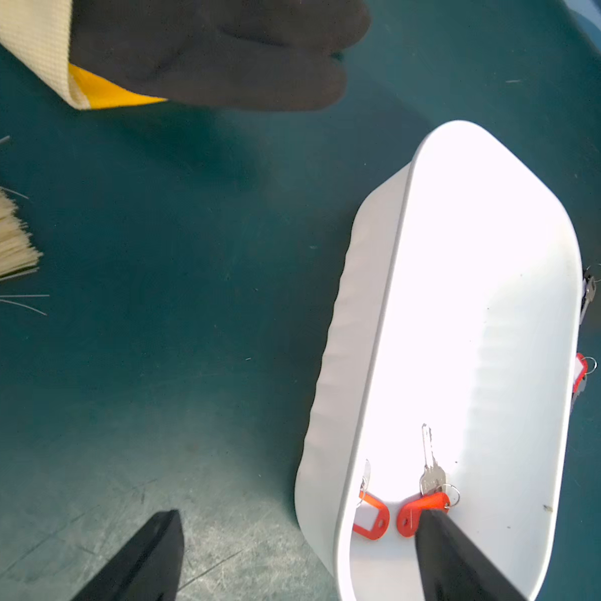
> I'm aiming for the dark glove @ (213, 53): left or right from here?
Left
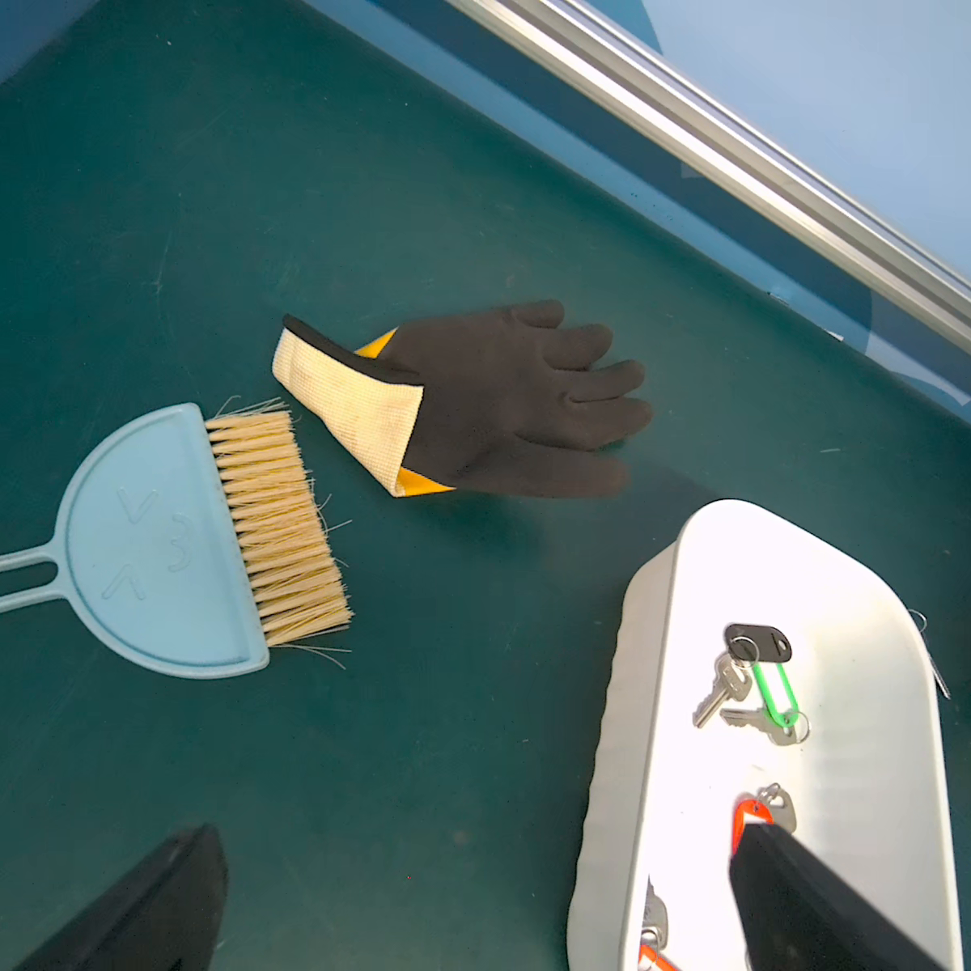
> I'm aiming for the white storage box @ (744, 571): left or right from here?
Right
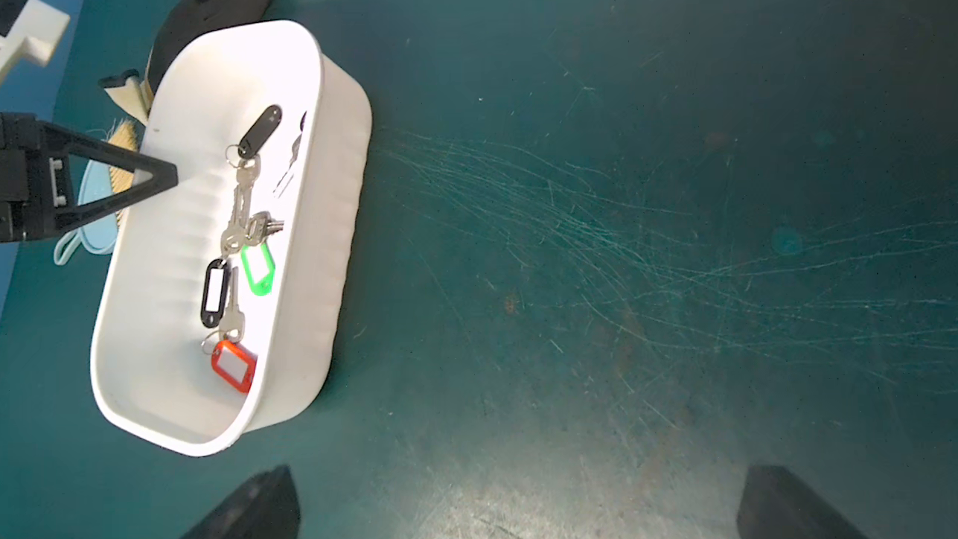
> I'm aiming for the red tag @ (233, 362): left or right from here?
Left
